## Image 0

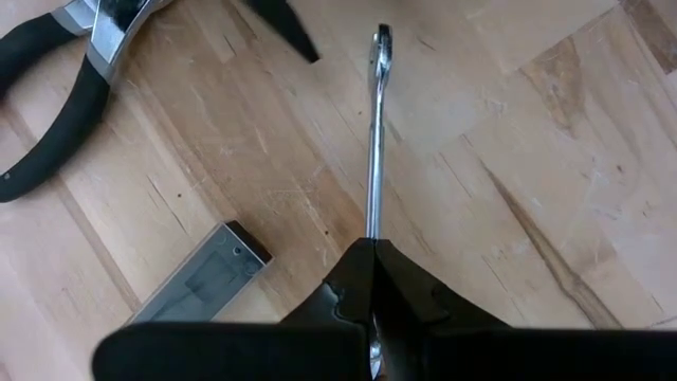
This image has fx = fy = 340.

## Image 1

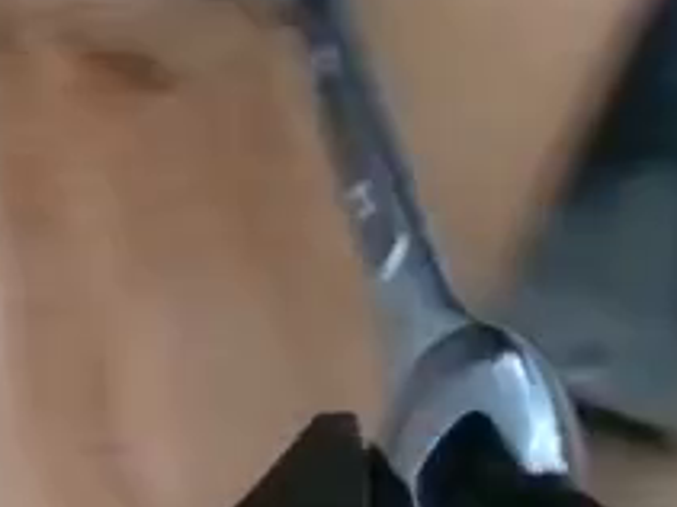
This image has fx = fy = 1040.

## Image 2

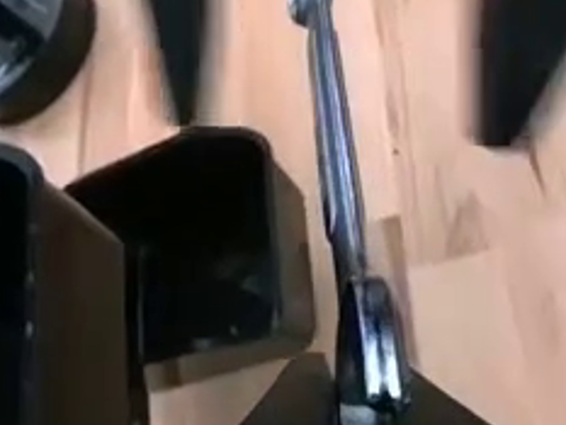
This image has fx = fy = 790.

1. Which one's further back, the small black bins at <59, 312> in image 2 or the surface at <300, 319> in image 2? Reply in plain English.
The more distant is the surface at <300, 319> in image 2.
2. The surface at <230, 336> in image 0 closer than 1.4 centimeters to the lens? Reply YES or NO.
NO
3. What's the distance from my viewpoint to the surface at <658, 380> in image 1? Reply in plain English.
Somewhere near 11.7 centimeters.
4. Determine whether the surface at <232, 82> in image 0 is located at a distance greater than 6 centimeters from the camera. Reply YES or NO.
YES
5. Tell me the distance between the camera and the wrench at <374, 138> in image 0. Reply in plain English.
About 13.4 centimeters.
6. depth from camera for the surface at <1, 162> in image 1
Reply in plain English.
It's 17.6 centimeters away.
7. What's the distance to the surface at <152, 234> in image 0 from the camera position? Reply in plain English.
14.6 centimeters or so.
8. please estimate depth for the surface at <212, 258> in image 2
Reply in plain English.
The depth is 38.1 centimeters.
